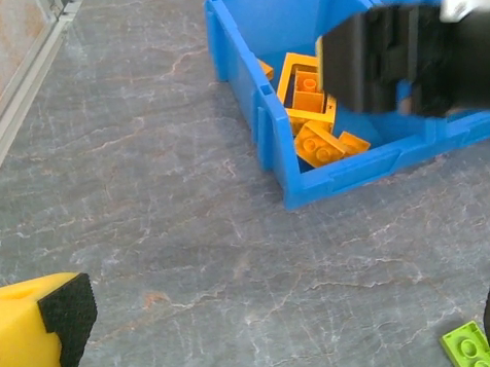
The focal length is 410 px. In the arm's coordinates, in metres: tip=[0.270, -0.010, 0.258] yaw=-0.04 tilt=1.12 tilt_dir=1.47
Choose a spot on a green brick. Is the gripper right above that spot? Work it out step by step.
Green brick: pixel (473, 359)
Spot straight below the gripper: below the image
Error right in the image ≈ 0.164 m
Error up in the image ≈ 0.030 m
Image right, in the arm's axes = (cos(yaw), sin(yaw)) = (cos(-0.04), sin(-0.04)) = (0.999, -0.040)
Image up, in the arm's axes = (-sin(yaw), cos(yaw)) = (0.040, 0.999)
Move = error right × image right + error up × image up = 0.164 × (0.999, -0.040) + 0.030 × (0.040, 0.999) = (0.165, 0.023) m
Target = tip + move = (0.270, -0.010) + (0.165, 0.023) = (0.435, 0.013) m
Length of the move = √(0.165² + 0.023²) = 0.167 m
Lined up (within 0.02 m)? 0.167 ≥ 0.02, so no
